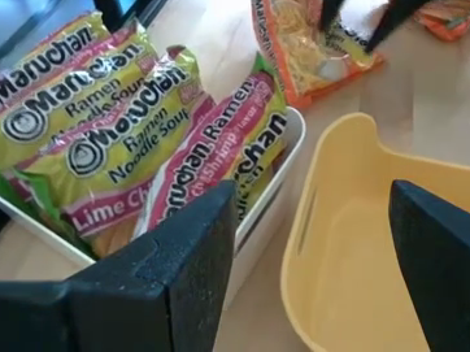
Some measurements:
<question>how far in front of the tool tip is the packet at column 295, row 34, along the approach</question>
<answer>28.7 cm</answer>
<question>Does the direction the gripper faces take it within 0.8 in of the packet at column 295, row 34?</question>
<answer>yes</answer>
